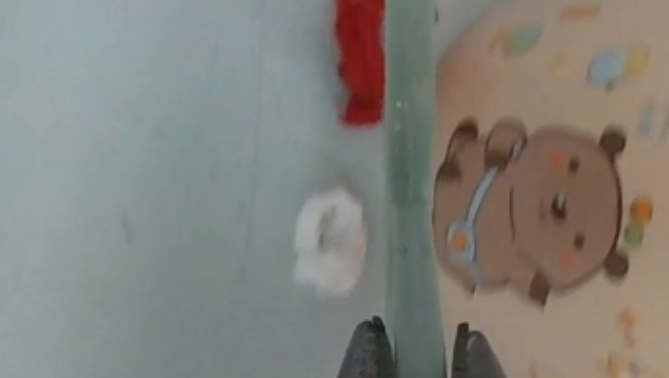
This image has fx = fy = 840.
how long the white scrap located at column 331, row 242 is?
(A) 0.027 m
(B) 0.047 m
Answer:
(B)
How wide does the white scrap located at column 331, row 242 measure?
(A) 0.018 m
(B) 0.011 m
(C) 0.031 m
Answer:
(C)
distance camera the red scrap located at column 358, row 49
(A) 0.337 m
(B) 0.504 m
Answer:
(A)
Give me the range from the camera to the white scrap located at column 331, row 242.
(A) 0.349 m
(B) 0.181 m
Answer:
(A)
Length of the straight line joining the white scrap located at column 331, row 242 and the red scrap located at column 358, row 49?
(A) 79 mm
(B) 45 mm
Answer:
(A)
